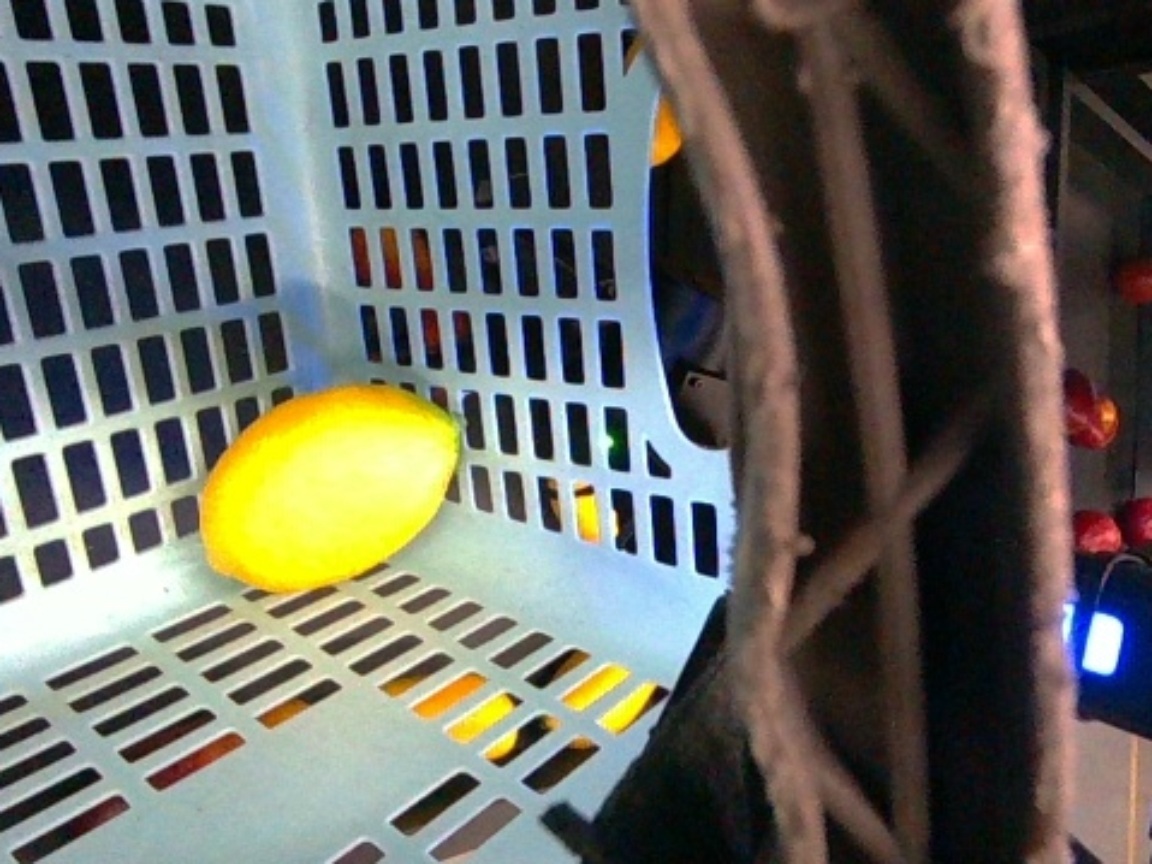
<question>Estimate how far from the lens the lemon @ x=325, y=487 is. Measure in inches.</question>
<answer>The depth is 12.0 in.</answer>
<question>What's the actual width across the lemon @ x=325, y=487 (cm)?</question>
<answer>The lemon @ x=325, y=487: about 8.0 cm.</answer>
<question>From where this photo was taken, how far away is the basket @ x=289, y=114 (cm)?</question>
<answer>It's about 31.6 cm away.</answer>
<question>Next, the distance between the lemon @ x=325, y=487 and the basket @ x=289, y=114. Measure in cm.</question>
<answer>It's about 12.4 cm.</answer>
